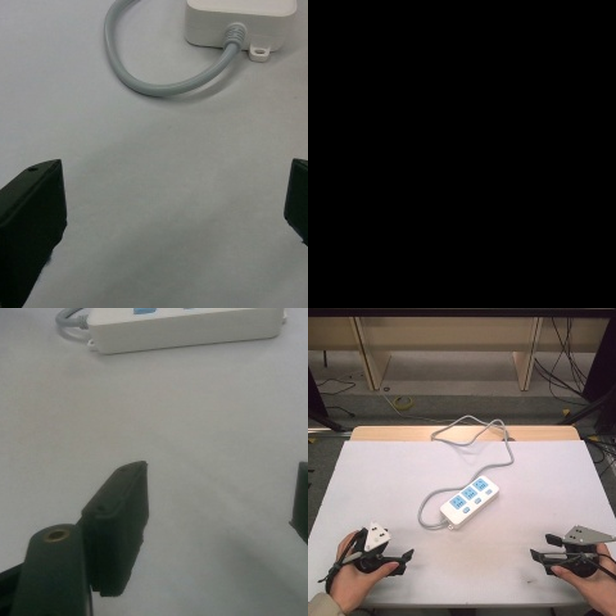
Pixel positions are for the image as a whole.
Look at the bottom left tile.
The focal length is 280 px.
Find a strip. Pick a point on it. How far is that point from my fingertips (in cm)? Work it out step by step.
Where the fingertips would meet: at (219, 478), depth ≈ 11.2 cm
Strip: at (182, 330), depth ≈ 23.4 cm
Ahead = object depth − fingertip depth = 23.4 − 11.2 = 12.2 cm
Right of the fingertips ≈ -2.1 cm
Down from the fingertips ≈ -11.7 cm
Total distance = √(ahead² + right² + down²) = √(12.2² + (-2.1)² + (-11.7)²) = 17.0 cm
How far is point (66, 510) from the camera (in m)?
0.158
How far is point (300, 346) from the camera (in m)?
0.232
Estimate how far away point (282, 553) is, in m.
0.133
